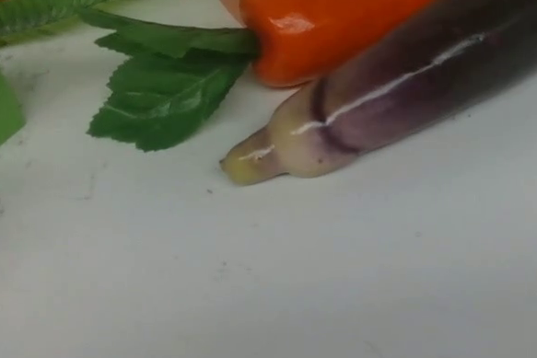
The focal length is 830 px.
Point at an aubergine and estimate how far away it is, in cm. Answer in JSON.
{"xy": [507, 19], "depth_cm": 29.8}
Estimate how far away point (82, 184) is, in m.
0.30
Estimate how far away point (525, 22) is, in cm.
30.0
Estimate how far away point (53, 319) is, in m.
0.26
